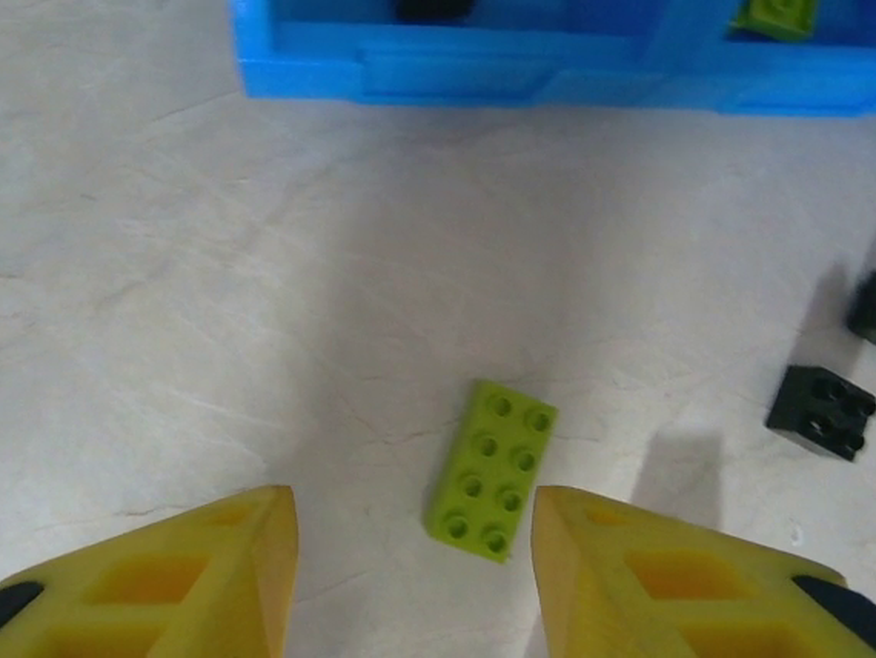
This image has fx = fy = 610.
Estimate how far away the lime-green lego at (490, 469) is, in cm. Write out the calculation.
True size ≈ 6.2 cm
Edges: (461, 547), (519, 393)
Size in pixels = √((519 - 461)² + (547 - 393)²) = 165 px
Depth = focal length × true size / size in pixels = 610 × 6.2 / 165 = 22.9 cm
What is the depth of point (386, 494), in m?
0.243
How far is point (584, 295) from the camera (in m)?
0.263
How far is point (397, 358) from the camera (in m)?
0.248
